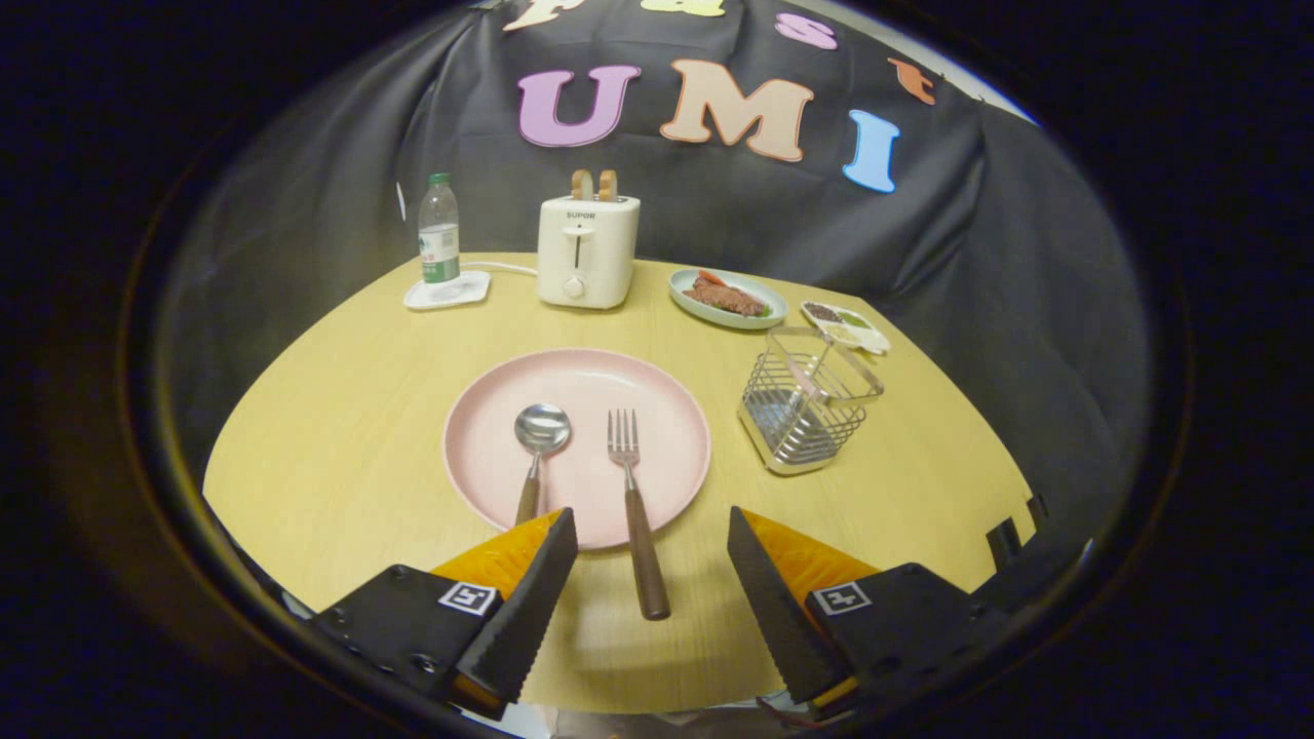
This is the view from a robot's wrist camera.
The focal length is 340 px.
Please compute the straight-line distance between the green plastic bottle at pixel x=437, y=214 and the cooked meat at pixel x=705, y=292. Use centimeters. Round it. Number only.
43

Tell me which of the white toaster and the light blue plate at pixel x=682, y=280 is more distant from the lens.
light blue plate

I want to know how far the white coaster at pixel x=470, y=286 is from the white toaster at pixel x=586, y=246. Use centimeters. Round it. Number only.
23

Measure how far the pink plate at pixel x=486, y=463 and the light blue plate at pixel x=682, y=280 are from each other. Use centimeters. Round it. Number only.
47

